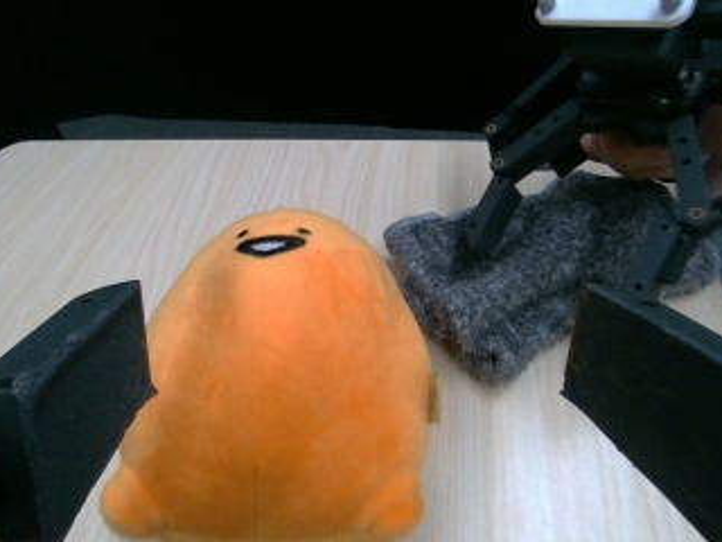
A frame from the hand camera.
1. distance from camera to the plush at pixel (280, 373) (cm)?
Maybe 15.5 centimeters.
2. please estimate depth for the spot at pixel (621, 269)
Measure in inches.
10.8 inches from the camera.
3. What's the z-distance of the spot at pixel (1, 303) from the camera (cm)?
The depth is 31.6 centimeters.
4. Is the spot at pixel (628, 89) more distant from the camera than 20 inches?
No
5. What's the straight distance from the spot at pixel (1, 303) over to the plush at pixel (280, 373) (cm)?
About 27.7 centimeters, straight-line.
